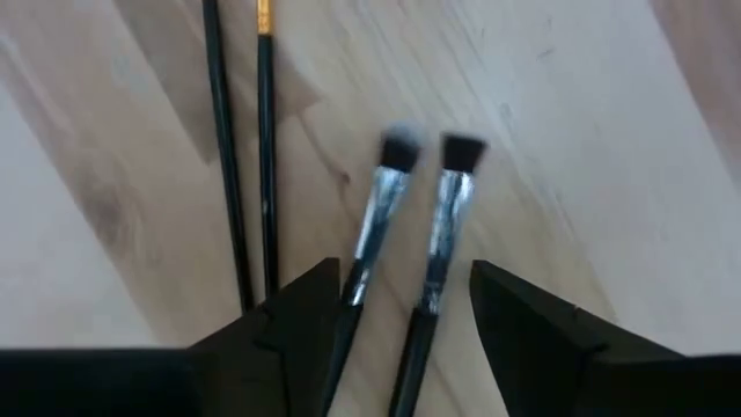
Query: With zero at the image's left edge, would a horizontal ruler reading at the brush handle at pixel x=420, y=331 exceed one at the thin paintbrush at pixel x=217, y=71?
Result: yes
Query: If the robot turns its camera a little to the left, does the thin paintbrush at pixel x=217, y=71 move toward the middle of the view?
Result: yes
